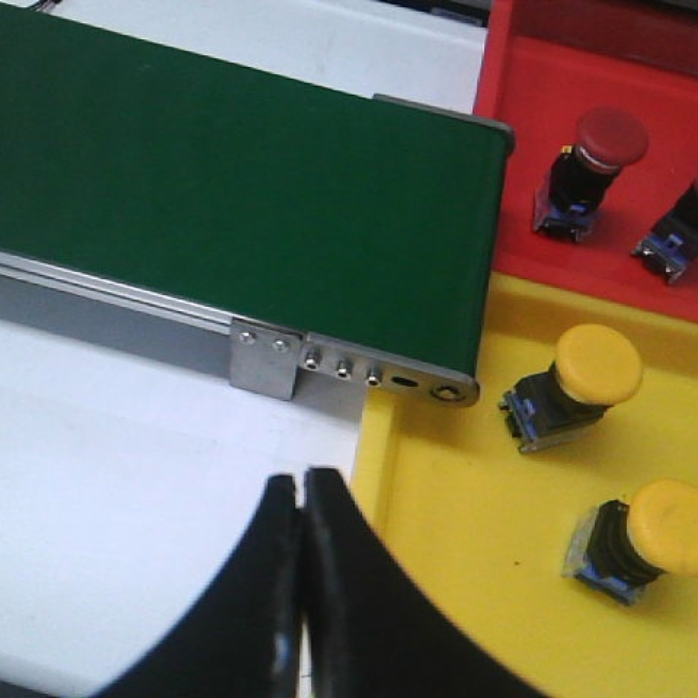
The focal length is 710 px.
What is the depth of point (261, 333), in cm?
31.6
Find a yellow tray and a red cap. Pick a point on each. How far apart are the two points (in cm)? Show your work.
Yellow tray: at (476, 516), depth ≈ 34.6 cm
Red cap: at (612, 134), depth ≈ 37.2 cm
Offset in the image plane ≈ 20.6 cm
Depth offset = 37.2 - 34.6 = 2.6 cm
Total distance = √(offset in the image plane² + depth offset²) = √(20.6² + 2.6²) = 20.8 cm
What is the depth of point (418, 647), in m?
0.069
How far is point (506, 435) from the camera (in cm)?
36.9
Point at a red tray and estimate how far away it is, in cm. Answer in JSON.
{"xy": [690, 73], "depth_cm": 51.3}
